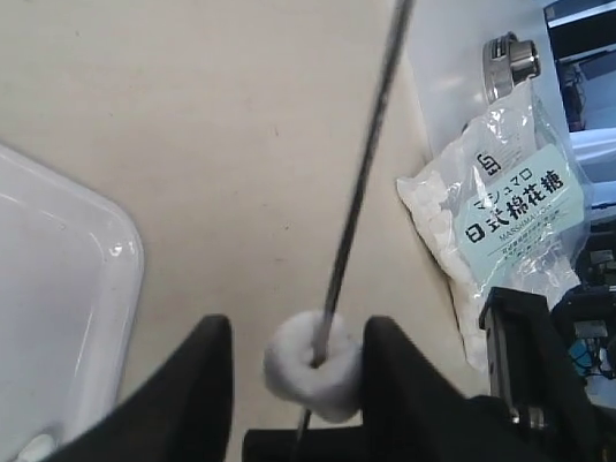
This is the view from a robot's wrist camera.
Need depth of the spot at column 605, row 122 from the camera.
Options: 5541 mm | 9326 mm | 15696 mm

5541 mm

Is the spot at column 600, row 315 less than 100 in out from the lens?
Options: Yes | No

Yes

